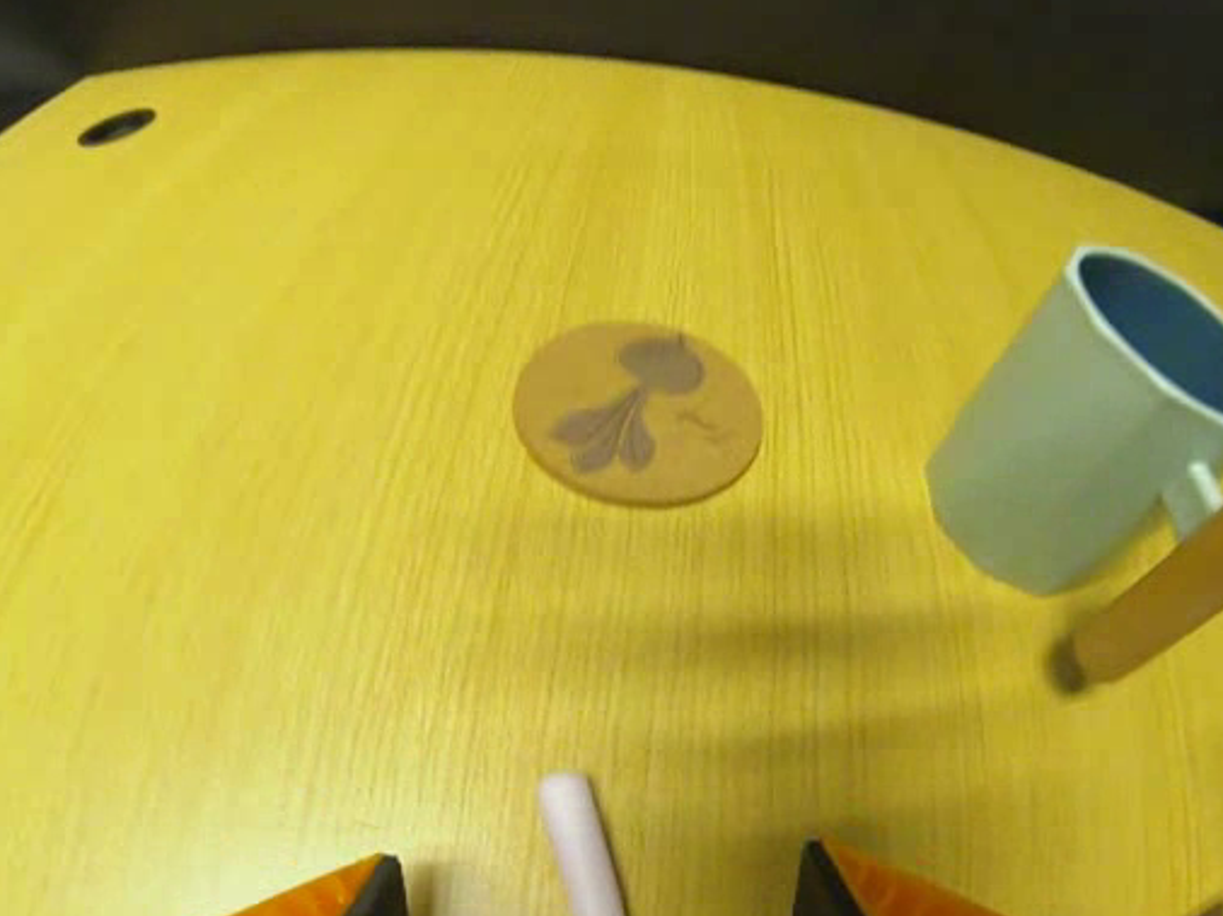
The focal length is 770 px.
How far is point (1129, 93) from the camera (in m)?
0.365
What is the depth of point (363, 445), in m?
0.245
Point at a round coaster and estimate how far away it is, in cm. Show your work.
Position in the image: (634, 407)
Endpoints: (516, 414), (762, 414)
Apparent span = 762 - 516 = 246 px
Physical span ≈ 8.9 cm
Depth = focal length × physical span / apparent span = 770 × 8.9 / 246 = 27.9 cm
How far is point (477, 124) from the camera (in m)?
0.382
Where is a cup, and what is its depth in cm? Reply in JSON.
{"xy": [1127, 399], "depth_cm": 15.8}
